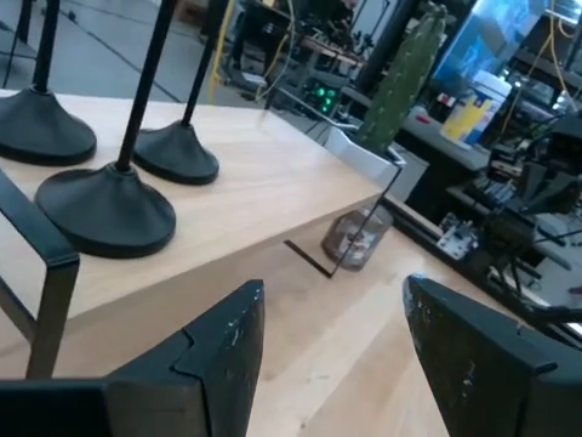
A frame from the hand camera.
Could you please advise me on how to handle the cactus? Please hold it by its pot and avoid touching the green stem, as it may have sharp spines.
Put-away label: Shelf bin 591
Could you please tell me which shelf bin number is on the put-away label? Shelf bin 591.
Between pixel (x=438, y=177) and pixel (x=478, y=233), what's closest to the camera? pixel (x=478, y=233)
Give the depth of the candle stick holders at pixel (x=103, y=208) relative to the camera. (in inches) 7.5 inches
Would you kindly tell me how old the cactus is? Sorry, the photo can't show that.
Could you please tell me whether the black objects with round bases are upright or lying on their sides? They are standing upright.
